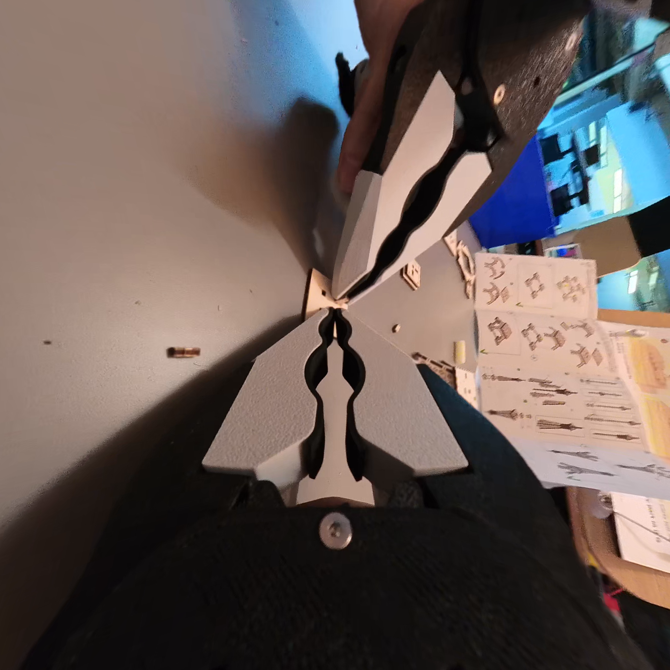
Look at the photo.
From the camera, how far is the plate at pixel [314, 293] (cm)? ~15.1 centimeters.
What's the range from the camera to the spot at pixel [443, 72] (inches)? ~4.2 inches.
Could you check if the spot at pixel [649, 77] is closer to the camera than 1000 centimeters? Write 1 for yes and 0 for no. 1
